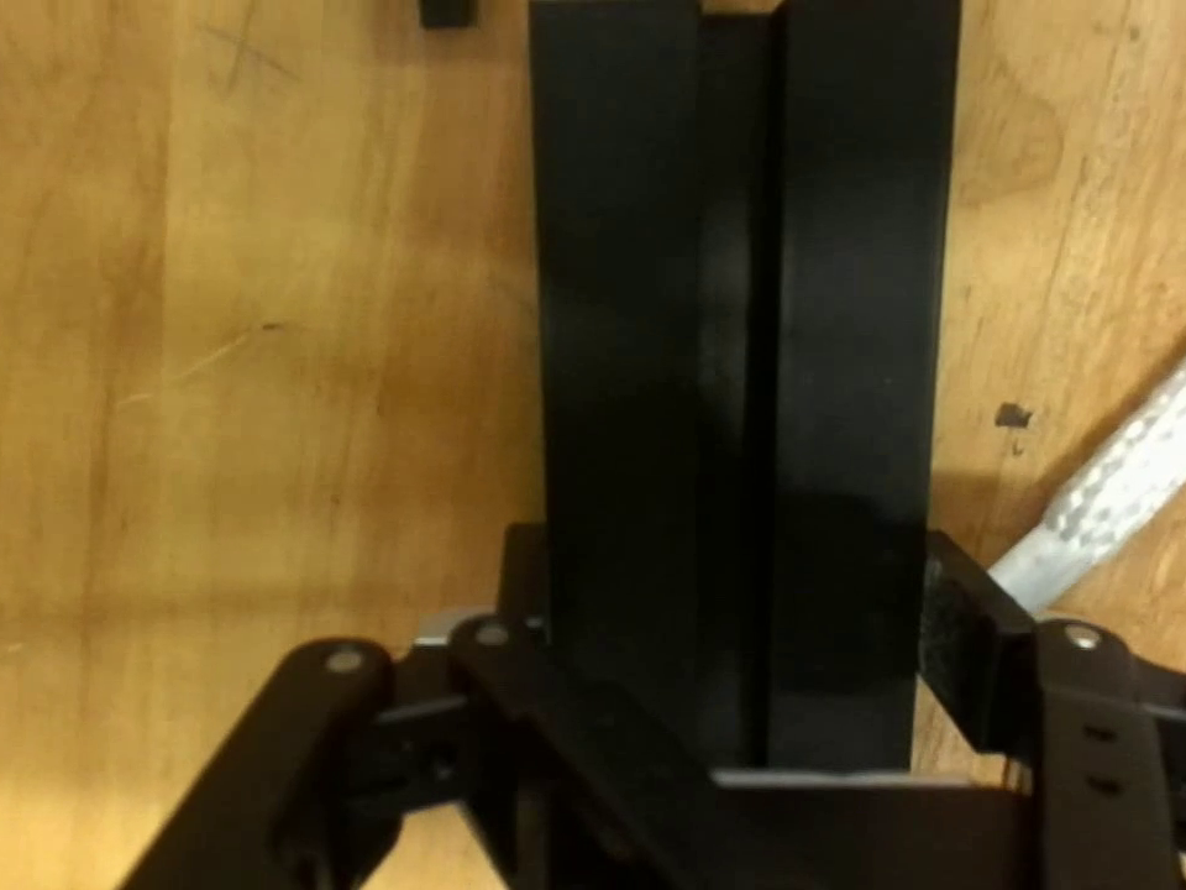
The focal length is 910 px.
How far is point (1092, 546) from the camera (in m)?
0.17
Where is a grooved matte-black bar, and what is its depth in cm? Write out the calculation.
Position in the image: (867, 51)
Endpoints: (778, 382), (933, 385)
Apparent size = sqrt((933 - 778)^2 + (385 - 382)^2) = 155 px
Real size ≈ 2.4 cm
Distance from the camera = focal length * real size / apparent size = 910 * 2.4 / 155 = 14.1 cm
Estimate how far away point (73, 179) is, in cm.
15.0
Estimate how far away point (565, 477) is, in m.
0.14
